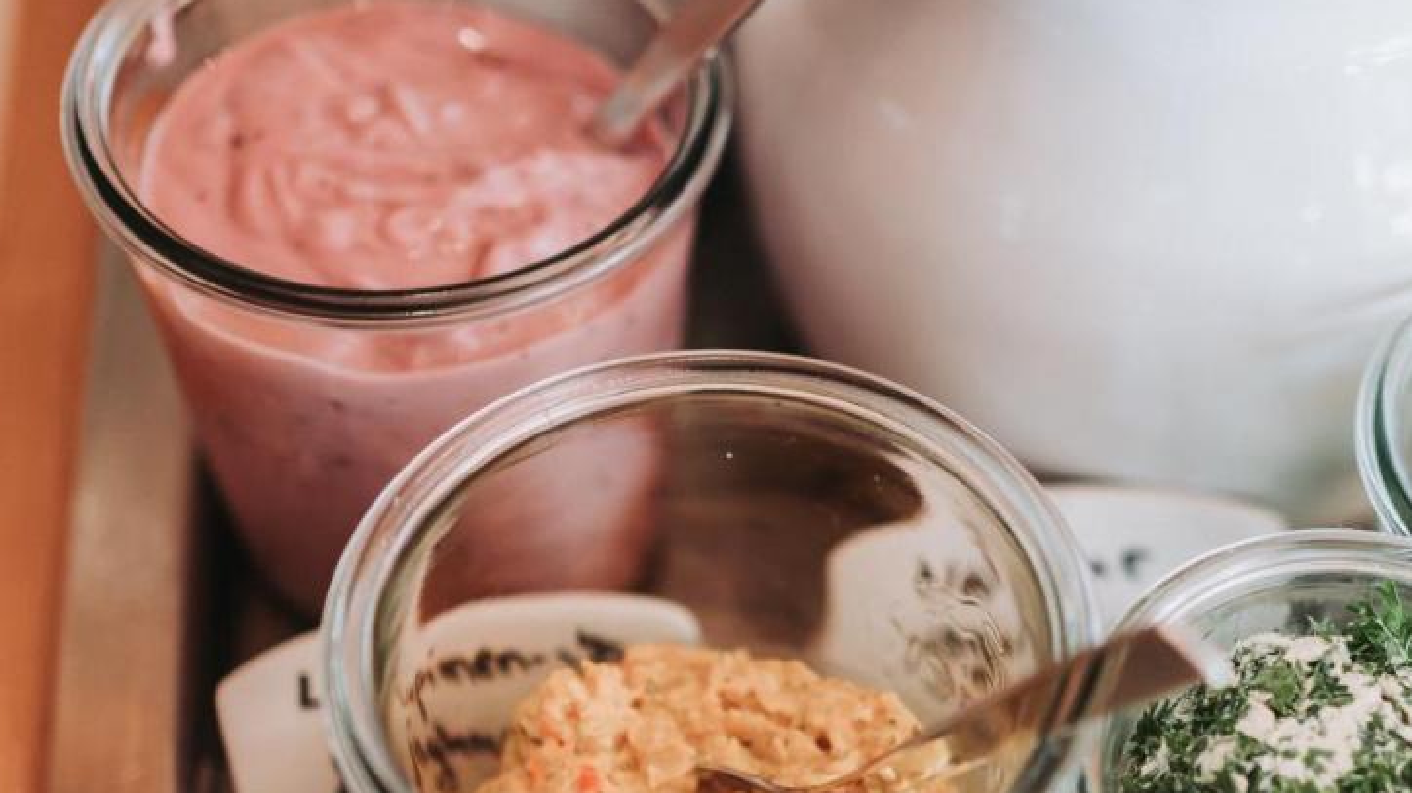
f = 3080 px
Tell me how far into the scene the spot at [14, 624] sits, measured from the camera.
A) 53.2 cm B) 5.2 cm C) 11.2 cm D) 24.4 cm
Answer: A
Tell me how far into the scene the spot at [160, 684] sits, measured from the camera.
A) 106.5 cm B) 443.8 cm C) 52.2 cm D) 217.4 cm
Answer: C
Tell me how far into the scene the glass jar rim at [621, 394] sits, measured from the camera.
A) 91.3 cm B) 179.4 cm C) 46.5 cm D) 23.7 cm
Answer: C
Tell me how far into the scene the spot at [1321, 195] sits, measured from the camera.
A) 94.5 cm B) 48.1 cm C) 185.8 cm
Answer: B
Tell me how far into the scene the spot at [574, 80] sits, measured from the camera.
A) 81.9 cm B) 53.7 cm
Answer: B
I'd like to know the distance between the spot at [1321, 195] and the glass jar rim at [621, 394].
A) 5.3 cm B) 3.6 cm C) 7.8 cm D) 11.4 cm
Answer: D
